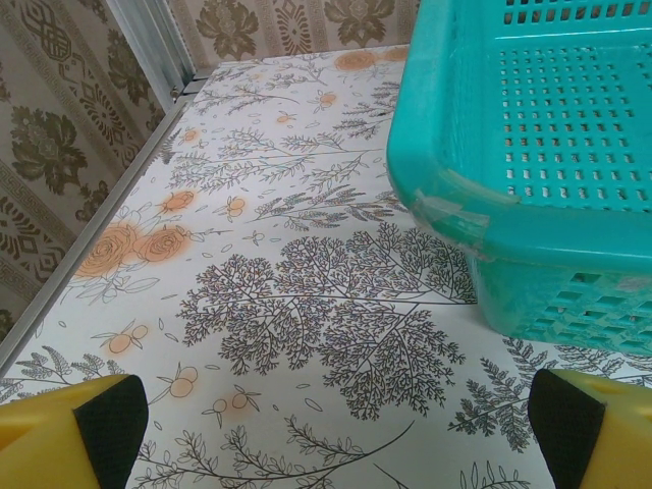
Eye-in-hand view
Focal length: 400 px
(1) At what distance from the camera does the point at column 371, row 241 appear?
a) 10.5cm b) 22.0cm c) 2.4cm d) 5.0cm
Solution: b
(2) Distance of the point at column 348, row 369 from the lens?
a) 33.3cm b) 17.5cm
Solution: b
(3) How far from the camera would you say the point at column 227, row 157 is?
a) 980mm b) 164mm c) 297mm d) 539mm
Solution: c
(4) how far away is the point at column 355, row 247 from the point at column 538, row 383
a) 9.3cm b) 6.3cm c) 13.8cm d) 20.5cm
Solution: c
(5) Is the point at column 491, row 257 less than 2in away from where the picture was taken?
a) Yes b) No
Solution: b
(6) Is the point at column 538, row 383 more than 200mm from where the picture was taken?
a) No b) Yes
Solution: a
